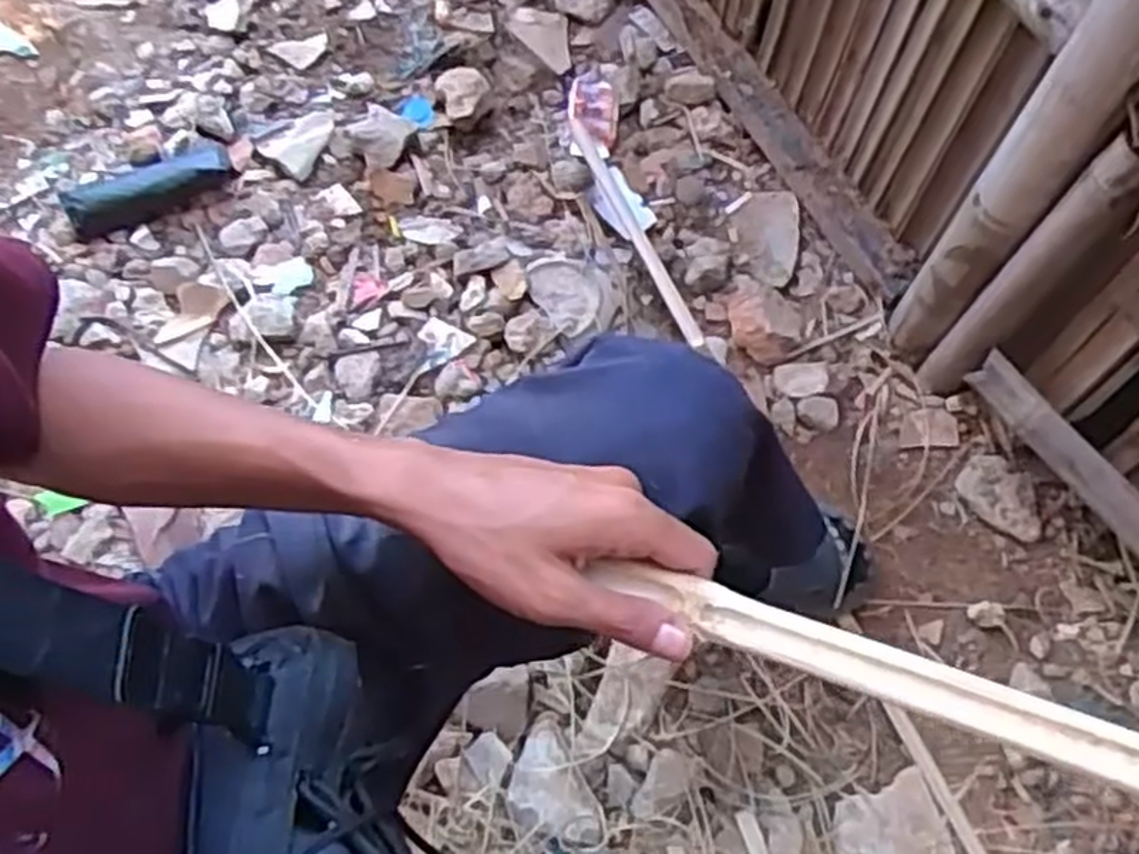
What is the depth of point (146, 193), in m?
1.248
